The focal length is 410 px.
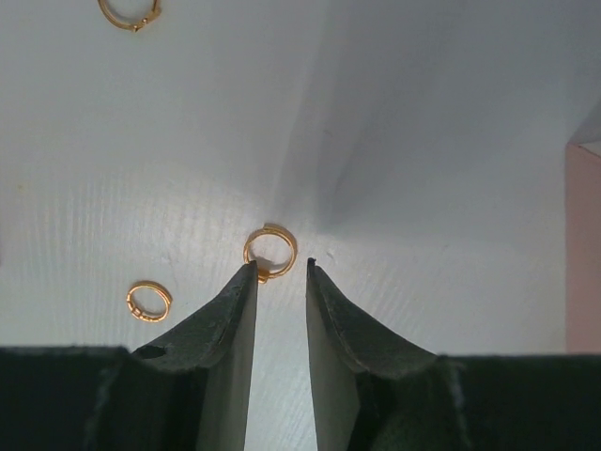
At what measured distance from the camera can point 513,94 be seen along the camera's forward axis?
13.4 cm

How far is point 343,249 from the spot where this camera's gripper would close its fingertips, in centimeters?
3.0

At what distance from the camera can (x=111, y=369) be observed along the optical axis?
1.25 inches

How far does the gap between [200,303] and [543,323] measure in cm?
14.8

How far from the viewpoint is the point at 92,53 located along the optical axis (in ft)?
0.460

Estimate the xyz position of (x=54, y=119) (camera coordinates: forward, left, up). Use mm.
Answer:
(153, 96, 41)

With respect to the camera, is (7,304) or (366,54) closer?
(366,54)

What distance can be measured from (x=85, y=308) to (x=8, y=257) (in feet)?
0.140

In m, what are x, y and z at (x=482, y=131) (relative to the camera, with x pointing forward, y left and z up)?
(0.140, -0.062, 0.032)

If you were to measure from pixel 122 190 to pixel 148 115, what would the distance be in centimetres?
3.5

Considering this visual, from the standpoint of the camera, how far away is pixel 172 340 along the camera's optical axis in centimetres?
7.9

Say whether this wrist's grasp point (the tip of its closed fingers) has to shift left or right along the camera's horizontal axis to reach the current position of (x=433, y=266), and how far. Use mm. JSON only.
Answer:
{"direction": "right", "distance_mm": 61}

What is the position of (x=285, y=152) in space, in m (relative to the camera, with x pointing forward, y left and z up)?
(0.150, 0.006, 0.027)

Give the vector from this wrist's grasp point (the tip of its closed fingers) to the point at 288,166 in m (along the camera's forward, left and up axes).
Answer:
(0.003, -0.003, 0.039)

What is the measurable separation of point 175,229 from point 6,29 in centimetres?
9.4

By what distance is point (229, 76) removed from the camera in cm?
14.0

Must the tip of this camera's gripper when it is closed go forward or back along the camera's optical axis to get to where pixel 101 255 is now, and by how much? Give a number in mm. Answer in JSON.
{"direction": "forward", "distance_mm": 30}

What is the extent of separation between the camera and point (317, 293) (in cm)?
11.1

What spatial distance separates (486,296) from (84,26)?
0.602 ft

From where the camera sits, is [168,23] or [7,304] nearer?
[168,23]

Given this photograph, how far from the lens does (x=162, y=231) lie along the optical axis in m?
0.170

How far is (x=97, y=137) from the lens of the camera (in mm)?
154

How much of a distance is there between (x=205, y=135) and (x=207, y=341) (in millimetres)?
93

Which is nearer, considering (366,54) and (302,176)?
(366,54)

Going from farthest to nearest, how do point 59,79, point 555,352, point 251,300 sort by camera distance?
point 555,352, point 59,79, point 251,300

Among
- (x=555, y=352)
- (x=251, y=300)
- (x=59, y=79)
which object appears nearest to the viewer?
(x=251, y=300)

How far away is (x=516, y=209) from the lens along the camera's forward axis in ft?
0.495
